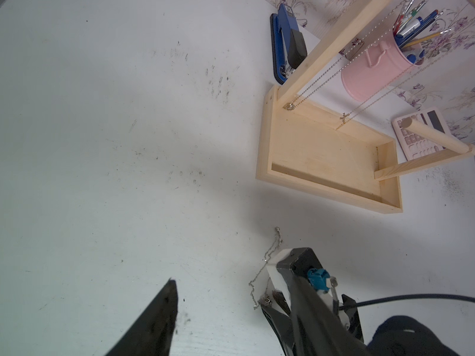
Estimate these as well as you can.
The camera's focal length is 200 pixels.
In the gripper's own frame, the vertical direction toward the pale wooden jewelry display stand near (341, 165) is down.
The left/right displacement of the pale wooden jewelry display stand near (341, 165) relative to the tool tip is 20.7 cm right.
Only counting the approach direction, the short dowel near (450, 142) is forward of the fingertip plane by 21.5 cm.
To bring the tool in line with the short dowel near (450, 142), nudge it right.
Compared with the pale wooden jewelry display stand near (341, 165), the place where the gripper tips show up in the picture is lower.
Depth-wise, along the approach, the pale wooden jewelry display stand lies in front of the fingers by 30.3 cm.
